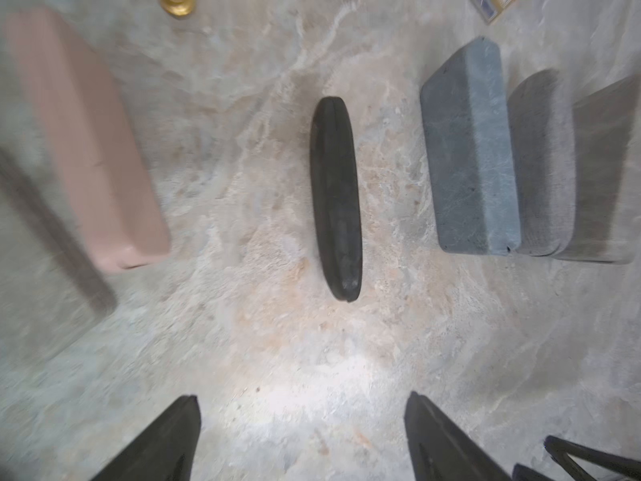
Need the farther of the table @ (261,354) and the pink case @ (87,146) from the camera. the table
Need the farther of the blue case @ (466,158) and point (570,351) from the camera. point (570,351)
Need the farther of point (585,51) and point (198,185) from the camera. point (585,51)
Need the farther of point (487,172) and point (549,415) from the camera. point (549,415)
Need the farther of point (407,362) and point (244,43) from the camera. point (407,362)
